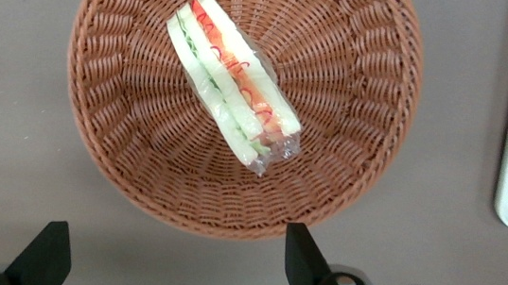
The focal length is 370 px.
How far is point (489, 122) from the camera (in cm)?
36.0
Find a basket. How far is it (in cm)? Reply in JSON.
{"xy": [120, 116], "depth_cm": 35.0}
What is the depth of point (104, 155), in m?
0.326
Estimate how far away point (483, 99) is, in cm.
35.4
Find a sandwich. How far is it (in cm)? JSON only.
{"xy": [233, 77], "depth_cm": 25.9}
